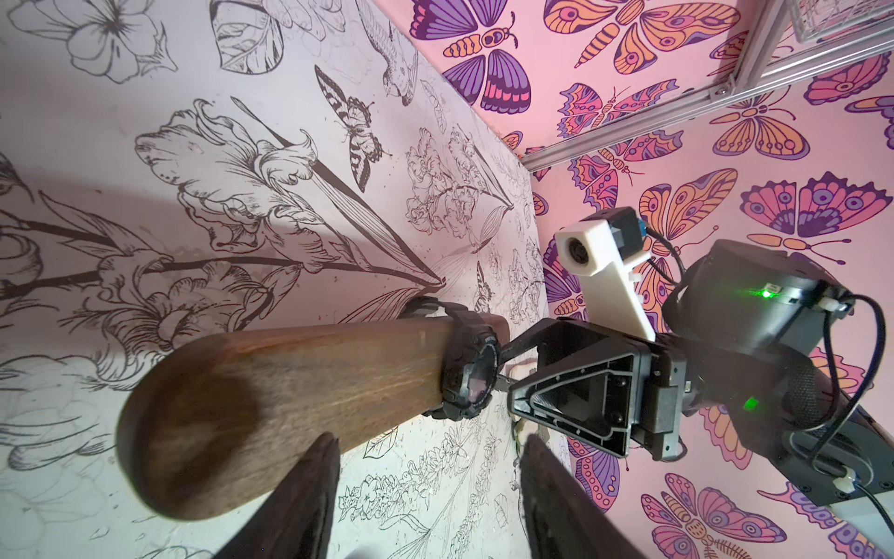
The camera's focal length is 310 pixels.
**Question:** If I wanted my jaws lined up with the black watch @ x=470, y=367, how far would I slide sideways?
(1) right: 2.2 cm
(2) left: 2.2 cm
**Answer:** 1

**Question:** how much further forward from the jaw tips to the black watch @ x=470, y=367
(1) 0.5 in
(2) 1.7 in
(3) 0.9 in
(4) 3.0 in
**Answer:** 4

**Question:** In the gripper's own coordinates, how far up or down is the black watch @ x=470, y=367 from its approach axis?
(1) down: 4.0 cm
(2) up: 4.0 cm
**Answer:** 1

